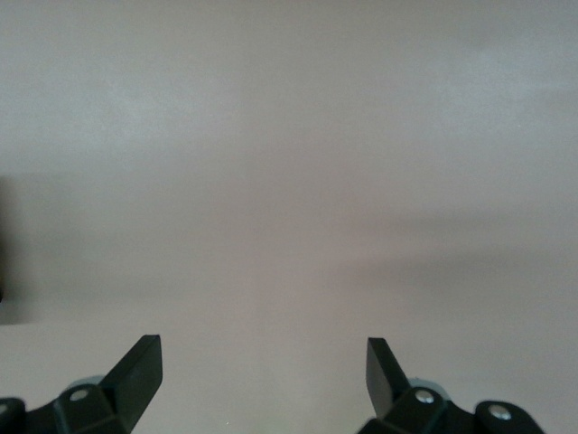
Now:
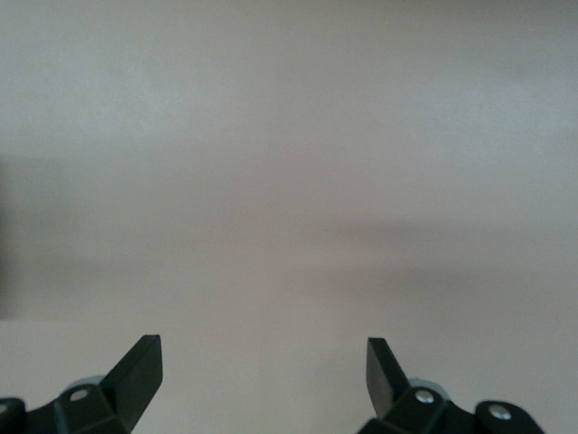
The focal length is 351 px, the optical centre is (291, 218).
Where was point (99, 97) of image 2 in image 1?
[82, 110]
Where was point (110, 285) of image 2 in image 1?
[111, 283]
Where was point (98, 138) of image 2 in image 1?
[86, 148]
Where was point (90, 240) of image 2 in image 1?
[89, 243]
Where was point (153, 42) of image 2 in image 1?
[125, 54]
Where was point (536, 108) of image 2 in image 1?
[503, 72]
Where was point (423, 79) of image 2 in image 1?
[384, 57]
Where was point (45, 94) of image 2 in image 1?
[35, 113]
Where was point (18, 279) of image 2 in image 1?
[30, 285]
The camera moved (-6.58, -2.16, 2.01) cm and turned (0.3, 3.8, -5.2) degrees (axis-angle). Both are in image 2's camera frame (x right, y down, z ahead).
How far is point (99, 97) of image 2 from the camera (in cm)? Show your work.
Same point in image 1: (82, 110)
Lens distortion: small
Without the rotation = (82, 110) rotated by (-0.3, -3.8, 5.2) degrees = (61, 87)
Shift in x = 61 - 99 = -38 px
Pixels from centre = 61 - 291 = -230 px
Depth = (focal length * move right - pixels from centre * move ahead) / shift = (351 * (-6.58) - (-230) * 2.01) / (-38) = (-2309.58 - (-462.3)) / (-38) = -1847.28 / (-38) = 48.6 cm
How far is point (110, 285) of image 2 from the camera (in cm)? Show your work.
Same point in image 1: (111, 283)
Lens distortion: small
Without the rotation = (111, 283) rotated by (-0.3, -3.8, 5.2) degrees = (75, 269)
Shift in x = 75 - 110 = -35 px
Pixels from centre = 75 - 291 = -216 px
Depth = (focal length * move right - pixels from centre * move ahead) / shift = (351 * (-6.58) - (-216) * 2.01) / (-35) = (-2309.58 - (-434.16)) / (-35) = -1875.42 / (-35) = 53.6 cm
